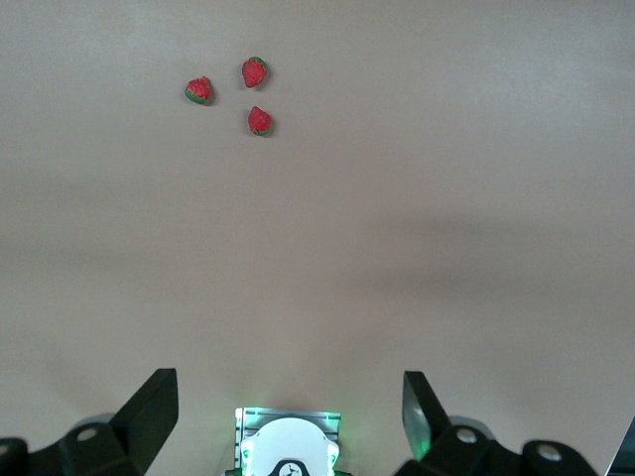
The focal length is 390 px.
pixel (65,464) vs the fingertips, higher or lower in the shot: Lower.
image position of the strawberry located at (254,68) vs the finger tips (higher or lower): Higher.
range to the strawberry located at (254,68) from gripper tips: 45.0 centimetres.
